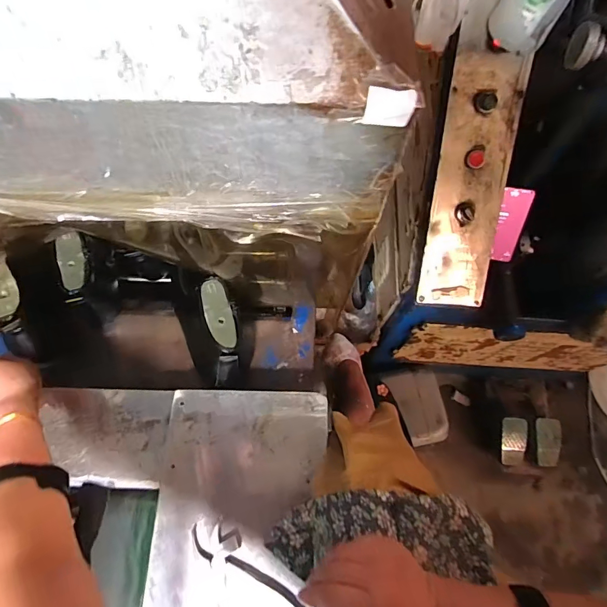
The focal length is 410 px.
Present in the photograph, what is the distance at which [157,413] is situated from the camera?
1.919 ft

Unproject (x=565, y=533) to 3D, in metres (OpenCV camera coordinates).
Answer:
(0.817, 0.715, 1.282)

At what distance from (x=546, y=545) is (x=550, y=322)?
0.864 meters

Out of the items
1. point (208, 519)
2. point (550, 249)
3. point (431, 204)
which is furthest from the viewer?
point (550, 249)

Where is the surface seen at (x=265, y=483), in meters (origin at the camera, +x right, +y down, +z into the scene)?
(-0.053, 0.249, 0.568)

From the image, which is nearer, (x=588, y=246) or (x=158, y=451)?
(x=158, y=451)

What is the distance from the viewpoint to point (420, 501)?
0.459 metres

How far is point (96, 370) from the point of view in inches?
26.56

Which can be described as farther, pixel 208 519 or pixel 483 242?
pixel 483 242

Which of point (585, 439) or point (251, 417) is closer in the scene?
point (251, 417)

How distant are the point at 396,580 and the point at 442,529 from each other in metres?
0.107

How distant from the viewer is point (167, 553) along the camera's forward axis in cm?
51.7

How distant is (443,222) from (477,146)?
13.6 centimetres

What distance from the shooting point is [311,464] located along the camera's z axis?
569 mm

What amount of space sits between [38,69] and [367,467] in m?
0.479

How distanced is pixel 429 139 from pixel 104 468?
2.455 feet

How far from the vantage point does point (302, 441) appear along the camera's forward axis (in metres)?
0.573

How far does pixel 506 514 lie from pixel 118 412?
1.250 metres

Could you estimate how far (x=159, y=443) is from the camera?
570 millimetres

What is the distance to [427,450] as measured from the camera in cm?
130.9

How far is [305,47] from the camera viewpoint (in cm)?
23.3

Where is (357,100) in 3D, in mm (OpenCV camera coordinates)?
(33, -123, 251)

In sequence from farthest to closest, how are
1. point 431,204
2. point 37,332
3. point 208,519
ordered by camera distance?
point 431,204, point 37,332, point 208,519
